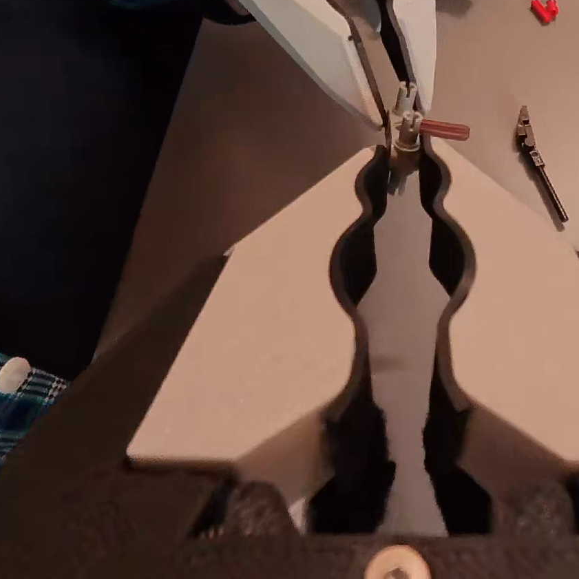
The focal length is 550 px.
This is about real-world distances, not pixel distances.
1. Report the point-to-point distance between the spot at pixel <69, 101> and the spot at pixel <541, 458>.
0.223 metres
2. The spot at pixel <475, 300> from the spot at pixel <232, 339>, distance?
0.036 metres
3. How far off is the spot at pixel <69, 101> from whoever took this picture?
0.230 metres
4. What's the distance to the spot at pixel <541, 458> from the camera position?
0.064 metres
5. How far does the spot at pixel <232, 339> lie from the point of view of this shot?
0.083 metres
